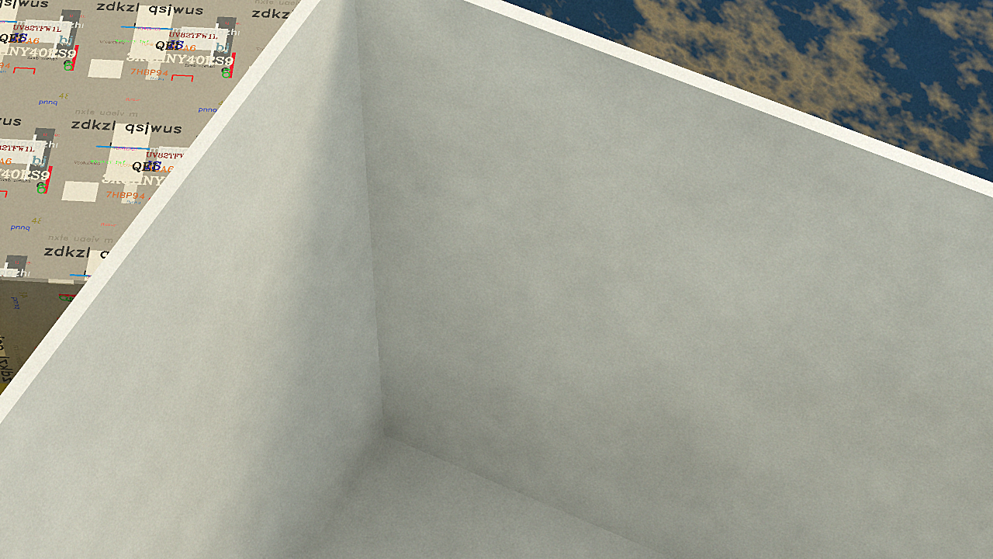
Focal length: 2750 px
1. Does the camera see point (991, 241) from a shorter distance than point (360, 272)? Write 1 for yes and 0 for no.
1
2. Does the camera see point (116, 501) from a shorter distance than point (69, 286)? Write 1 for yes and 0 for no.
1
3. How far away does point (748, 453) sit from the point where this was shot (mm)?
790
4. I want to know how far point (991, 241) is from point (69, 286). (in mm)
312
5. Let me know the depth of point (342, 193). (in mm)
767
6. From this vantage point, how far off is point (666, 273) (mm)?
745
